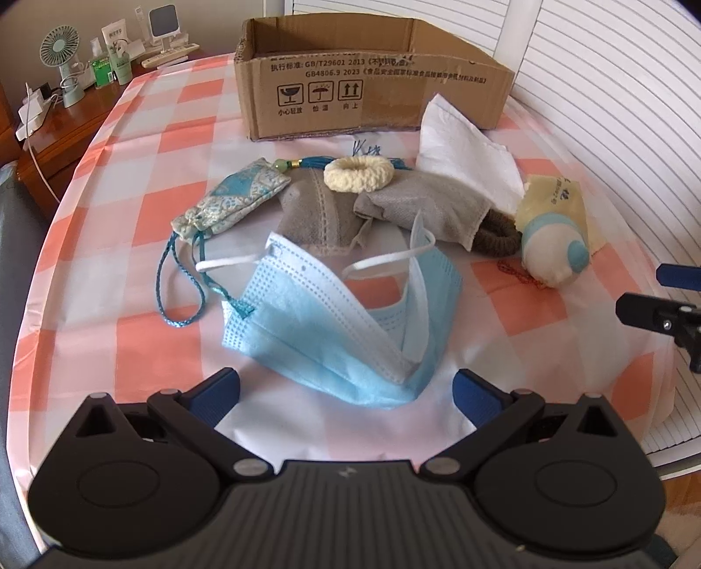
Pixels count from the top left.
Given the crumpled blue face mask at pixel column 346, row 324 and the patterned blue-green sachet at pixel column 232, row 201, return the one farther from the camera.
The patterned blue-green sachet.

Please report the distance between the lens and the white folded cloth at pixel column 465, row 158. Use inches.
Approx. 9.1 in.

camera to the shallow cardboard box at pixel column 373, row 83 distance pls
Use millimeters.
Approx. 227 mm.

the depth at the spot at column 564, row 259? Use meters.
Approx. 0.160 m.

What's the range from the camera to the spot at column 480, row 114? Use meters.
Approx. 0.270 m.

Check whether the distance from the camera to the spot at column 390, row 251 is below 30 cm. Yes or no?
Yes.

